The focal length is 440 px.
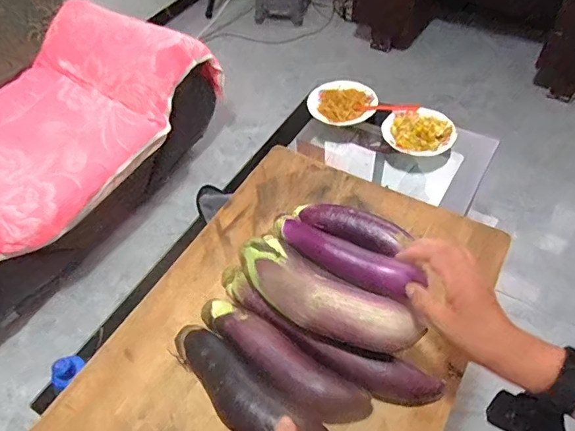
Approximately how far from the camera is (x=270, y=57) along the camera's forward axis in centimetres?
233.0

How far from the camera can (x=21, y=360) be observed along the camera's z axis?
4.543 feet

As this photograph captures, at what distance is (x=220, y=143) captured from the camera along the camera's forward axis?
73.63 inches

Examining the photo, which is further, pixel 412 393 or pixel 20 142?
pixel 20 142

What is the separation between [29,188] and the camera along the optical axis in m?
1.289

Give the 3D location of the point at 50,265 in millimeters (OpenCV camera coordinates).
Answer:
(-763, 163, 1419)

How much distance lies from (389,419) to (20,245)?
1167mm

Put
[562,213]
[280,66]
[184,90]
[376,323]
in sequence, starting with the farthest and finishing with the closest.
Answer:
[280,66] > [562,213] > [184,90] > [376,323]

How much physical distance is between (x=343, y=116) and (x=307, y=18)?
4.661 feet

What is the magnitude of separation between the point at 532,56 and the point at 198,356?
7.397 feet

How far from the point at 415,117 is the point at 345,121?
0.638 feet

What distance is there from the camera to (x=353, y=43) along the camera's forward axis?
2390 millimetres

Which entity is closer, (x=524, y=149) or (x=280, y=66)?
(x=524, y=149)

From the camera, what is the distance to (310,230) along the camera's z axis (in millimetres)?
587

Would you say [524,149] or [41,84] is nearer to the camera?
[41,84]

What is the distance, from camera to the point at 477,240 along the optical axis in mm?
667

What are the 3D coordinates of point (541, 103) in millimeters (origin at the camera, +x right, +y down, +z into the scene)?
(1141, -497, 2007)

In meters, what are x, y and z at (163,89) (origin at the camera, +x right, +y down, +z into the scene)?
(-0.425, -0.431, 1.560)

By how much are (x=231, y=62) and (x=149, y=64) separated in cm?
80.2

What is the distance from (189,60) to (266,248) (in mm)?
1209

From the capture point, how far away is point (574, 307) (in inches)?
57.69

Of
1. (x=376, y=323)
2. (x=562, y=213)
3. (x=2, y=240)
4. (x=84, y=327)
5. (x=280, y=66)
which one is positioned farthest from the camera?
(x=280, y=66)

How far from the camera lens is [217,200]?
1.140m
